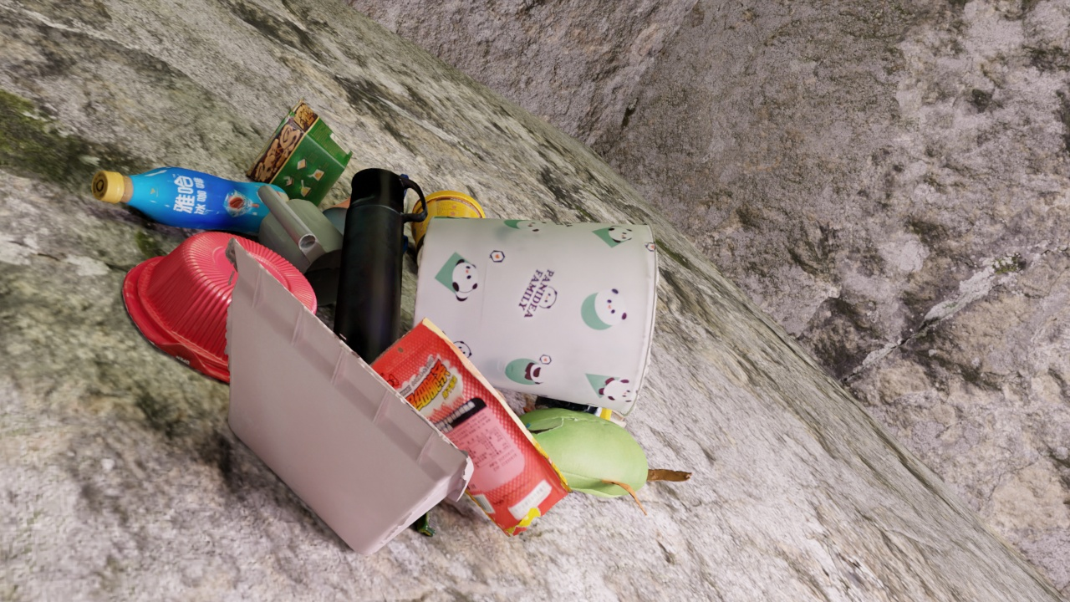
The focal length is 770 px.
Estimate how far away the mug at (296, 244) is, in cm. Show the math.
Edge pixels: (258, 190), (338, 277)
True size across the view ≈ 13.5 cm
Size in pixels = √((338 - 258)² + (277 - 190)²) = 118 px
Distance = focal length × true size / size in pixels = 770 × 13.5 / 118 = 88.1 cm
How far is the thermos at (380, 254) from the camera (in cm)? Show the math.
Edge pixels: (398, 174), (366, 362)
True size across the view ≈ 20.3 cm
Size in pixels = √((398 - 366)² + (362 - 174)²) = 191 px
Distance = focal length × true size / size in pixels = 770 × 20.3 / 191 = 81.8 cm
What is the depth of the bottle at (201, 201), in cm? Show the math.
Edge pixels: (92, 180), (269, 212)
True size across the view ≈ 19.8 cm
Size in pixels = √((269 - 92)² + (212 - 180)²) = 180 px
Distance = focal length × true size / size in pixels = 770 × 19.8 / 180 = 84.7 cm
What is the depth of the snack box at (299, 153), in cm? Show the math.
Edge pixels: (306, 103), (254, 181)
True size across the view ≈ 13.2 cm
Size in pixels = √((306 - 254)² + (181 - 103)²) = 94 px
Distance = focal length × true size / size in pixels = 770 × 13.2 / 94 = 108.1 cm
